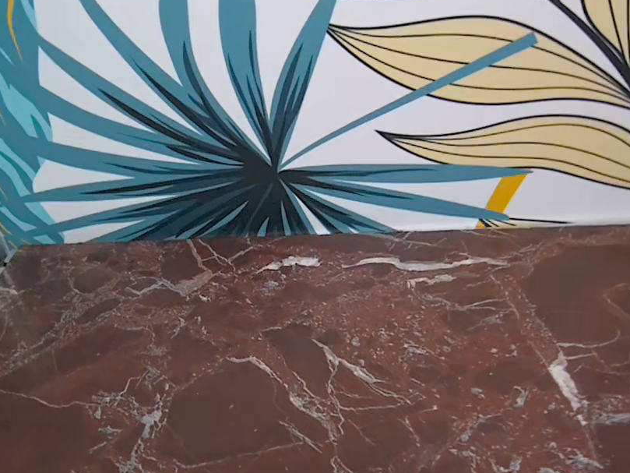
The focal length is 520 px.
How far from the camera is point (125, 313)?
0.420 metres

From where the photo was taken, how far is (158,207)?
503 mm

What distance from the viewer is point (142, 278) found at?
17.82 inches

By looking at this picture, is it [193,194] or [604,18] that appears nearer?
[604,18]

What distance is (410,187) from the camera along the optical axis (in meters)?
0.501

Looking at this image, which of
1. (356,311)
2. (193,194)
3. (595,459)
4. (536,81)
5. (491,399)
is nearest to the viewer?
(595,459)

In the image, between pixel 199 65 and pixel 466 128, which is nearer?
pixel 199 65

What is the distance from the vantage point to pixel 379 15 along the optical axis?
0.421 metres

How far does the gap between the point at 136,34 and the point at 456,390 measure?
1.140ft

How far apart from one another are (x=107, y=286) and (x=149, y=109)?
15.2 centimetres

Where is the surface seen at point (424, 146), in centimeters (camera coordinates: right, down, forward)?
(9.0, -7.2, 48.1)

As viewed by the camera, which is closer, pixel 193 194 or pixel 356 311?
pixel 356 311

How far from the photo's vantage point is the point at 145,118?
45.3 centimetres

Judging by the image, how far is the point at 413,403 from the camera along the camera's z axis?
1.152 ft

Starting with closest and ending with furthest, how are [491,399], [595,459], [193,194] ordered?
[595,459], [491,399], [193,194]

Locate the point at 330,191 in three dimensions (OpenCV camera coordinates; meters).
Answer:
(0.010, -0.038, 0.501)

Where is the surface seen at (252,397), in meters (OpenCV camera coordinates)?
(-0.045, 0.105, 0.354)

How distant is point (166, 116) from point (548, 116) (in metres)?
0.320

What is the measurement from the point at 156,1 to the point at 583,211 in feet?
1.344

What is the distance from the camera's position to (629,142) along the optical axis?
490mm

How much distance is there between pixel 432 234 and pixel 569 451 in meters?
0.207

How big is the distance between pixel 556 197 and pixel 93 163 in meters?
0.425

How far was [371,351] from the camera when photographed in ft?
1.265
